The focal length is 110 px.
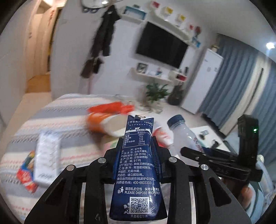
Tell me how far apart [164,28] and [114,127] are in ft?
6.698

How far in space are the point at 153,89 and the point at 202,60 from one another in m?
1.475

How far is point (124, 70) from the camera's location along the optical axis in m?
1.727

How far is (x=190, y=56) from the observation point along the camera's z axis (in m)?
2.032

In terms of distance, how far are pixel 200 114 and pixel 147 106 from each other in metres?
1.707

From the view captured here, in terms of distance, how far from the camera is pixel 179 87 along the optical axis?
241.3 centimetres

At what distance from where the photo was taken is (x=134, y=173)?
73 mm

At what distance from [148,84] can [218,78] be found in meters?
1.907

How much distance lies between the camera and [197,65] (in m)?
2.292

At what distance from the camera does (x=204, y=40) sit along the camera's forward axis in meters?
1.824

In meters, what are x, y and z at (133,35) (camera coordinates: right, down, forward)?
(-0.079, -1.272, 1.366)

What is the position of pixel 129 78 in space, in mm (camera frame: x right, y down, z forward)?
(-159, -649, 1864)

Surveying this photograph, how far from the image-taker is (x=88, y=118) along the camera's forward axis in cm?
26.5

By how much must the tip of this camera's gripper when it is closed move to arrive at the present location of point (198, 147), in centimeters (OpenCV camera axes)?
(12.3, 3.3, 5.4)

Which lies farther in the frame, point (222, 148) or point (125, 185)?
point (222, 148)

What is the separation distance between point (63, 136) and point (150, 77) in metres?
1.998

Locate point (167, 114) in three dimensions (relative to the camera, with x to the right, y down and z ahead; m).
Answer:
(0.603, 0.014, 2.139)

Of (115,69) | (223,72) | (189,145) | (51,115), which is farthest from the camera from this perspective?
(223,72)

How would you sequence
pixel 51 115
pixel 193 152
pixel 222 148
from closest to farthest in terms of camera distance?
pixel 193 152, pixel 51 115, pixel 222 148

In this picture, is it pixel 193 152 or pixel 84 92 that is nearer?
pixel 193 152

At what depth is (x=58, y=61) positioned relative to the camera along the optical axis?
1137mm

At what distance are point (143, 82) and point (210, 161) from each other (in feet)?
6.682

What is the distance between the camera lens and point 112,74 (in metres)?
1.683

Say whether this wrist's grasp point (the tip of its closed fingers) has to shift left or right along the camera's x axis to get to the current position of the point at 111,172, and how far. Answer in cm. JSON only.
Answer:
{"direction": "left", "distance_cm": 2.0}

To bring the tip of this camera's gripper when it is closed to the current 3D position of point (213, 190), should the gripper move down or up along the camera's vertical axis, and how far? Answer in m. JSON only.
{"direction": "down", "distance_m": 0.018}

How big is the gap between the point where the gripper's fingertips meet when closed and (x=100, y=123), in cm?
13.9

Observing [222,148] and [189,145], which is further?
[222,148]
